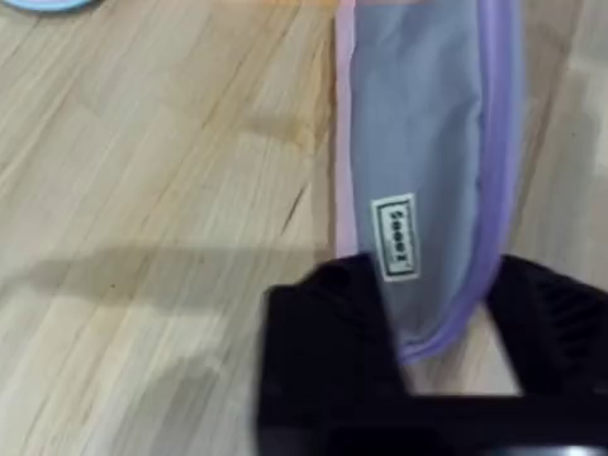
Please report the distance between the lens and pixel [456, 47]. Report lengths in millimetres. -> 205
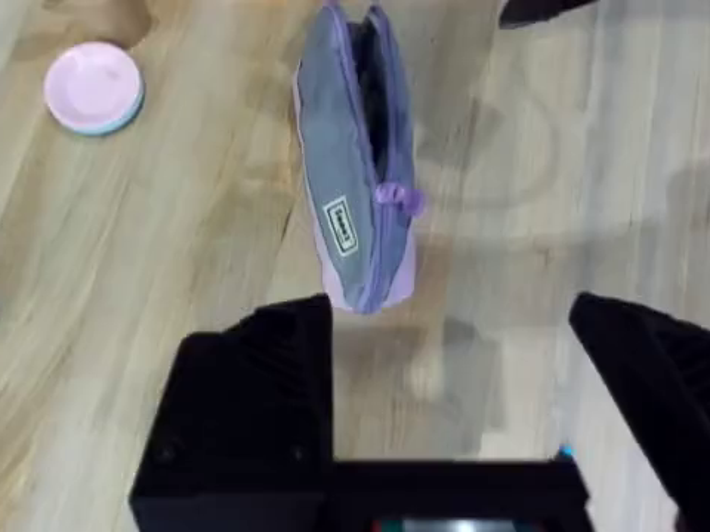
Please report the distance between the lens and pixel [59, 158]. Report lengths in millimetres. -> 442
